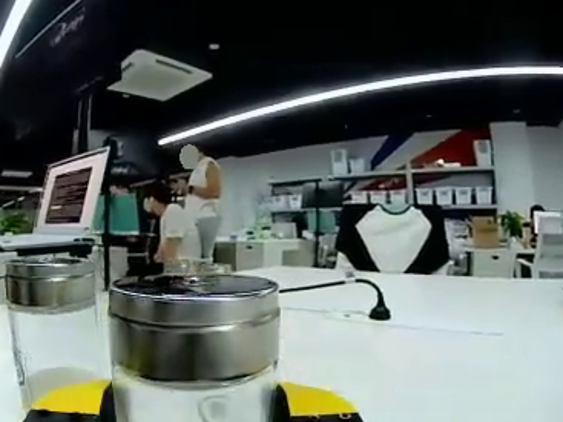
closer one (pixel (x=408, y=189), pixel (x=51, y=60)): Pixel (x=51, y=60)
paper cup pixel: Not visible
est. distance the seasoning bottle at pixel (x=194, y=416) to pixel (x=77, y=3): 103.3 cm
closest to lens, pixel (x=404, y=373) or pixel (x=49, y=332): Pixel (x=49, y=332)
